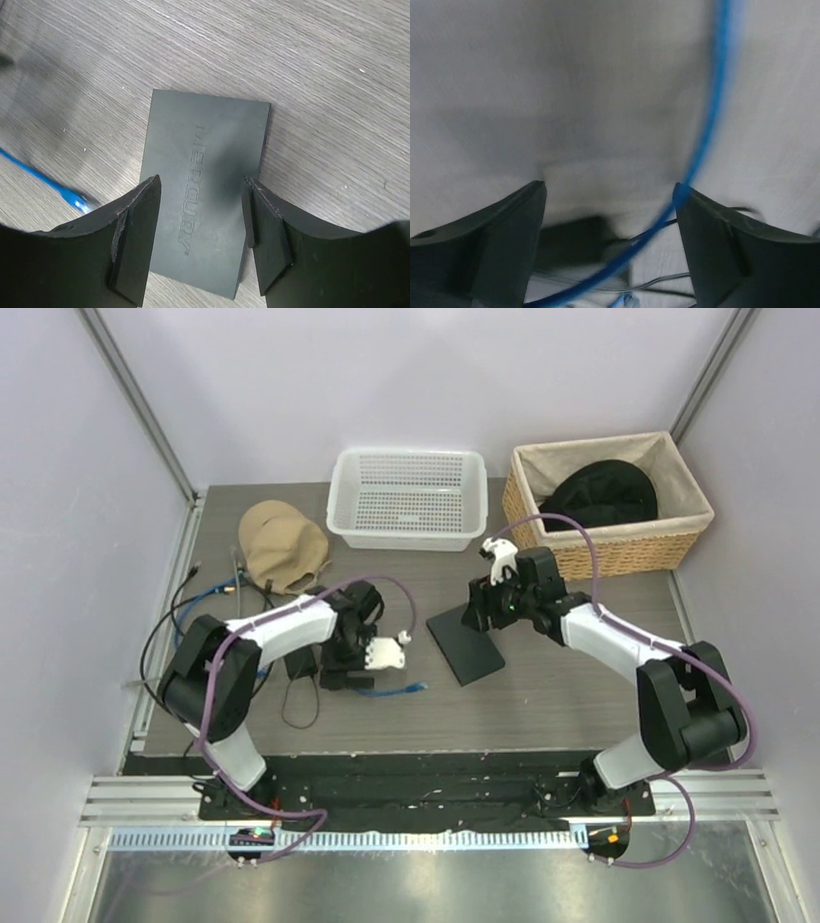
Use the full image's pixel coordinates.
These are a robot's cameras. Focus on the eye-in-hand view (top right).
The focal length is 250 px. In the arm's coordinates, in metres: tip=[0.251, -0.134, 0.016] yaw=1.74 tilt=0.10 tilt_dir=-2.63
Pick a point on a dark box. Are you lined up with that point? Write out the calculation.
Dark box: pixel (573, 240)
Where the gripper would land: (610, 177)
Offset right in the image ≈ -0.025 m
Offset up in the image ≈ -0.052 m
Image right, in the arm's axes = (cos(yaw), sin(yaw)) = (cos(1.74), sin(1.74)) = (-0.168, 0.986)
Image up, in the arm's axes = (-sin(yaw), cos(yaw)) = (-0.986, -0.168)
Move = offset right × image right + offset up × image up = -0.025 × (-0.168, 0.986) + (-0.052) × (-0.986, -0.168) = (0.055, -0.016) m
Goal = tip + move = (0.251, -0.134) + (0.055, -0.016) = (0.306, -0.150) m
Length of the move = √(0.055² + (-0.016)²) = 0.057 m
Lined up (within 0.02 m)? 0.057 ≥ 0.02, so no
